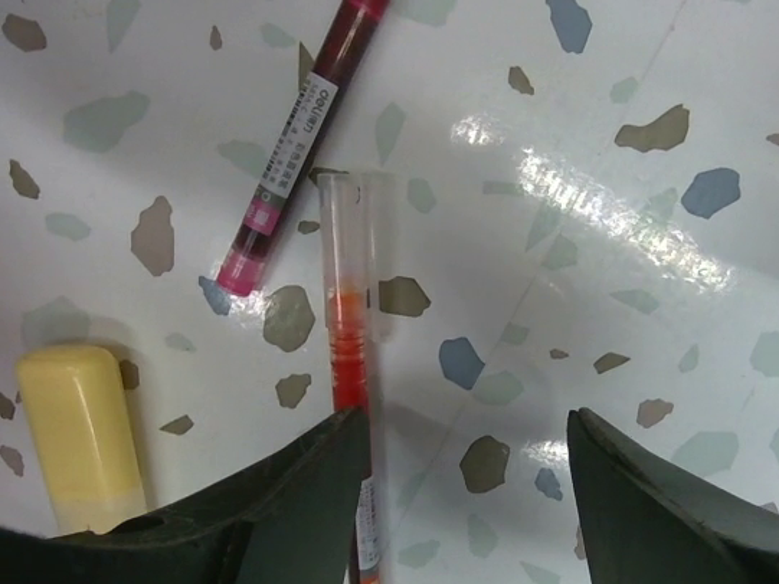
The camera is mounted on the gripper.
the orange pen at (346, 331) left-right relation to gripper: left
the yellow stick at (82, 433) left-right relation to gripper: left
the red pen at (301, 137) left-right relation to gripper: left
the orange pen at (346, 331) forward distance from tips along the tool axis: 2.0 centimeters
jaw tips to the red pen at (301, 137) forward along the tool axis: 4.7 centimeters
